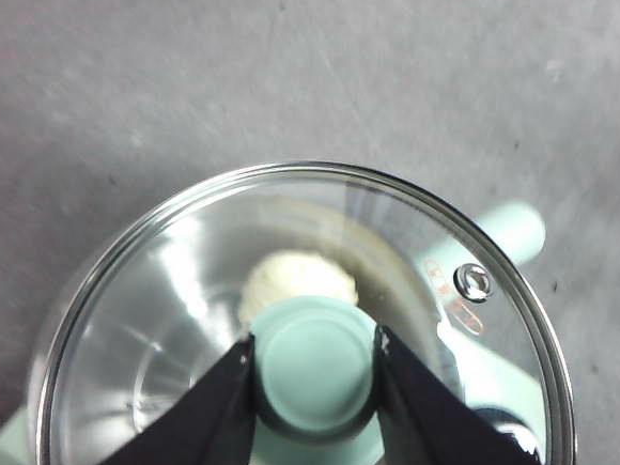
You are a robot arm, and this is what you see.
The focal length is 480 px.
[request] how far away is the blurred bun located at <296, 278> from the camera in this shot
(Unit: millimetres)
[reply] 192 mm
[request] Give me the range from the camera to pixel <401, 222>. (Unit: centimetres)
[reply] 18.0 cm
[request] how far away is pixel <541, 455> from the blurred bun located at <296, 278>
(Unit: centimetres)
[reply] 10.0 cm
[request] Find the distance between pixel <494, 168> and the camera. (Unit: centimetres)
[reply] 39.8 cm
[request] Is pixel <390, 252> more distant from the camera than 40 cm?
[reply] no
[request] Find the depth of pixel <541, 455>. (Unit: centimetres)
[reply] 14.2 cm
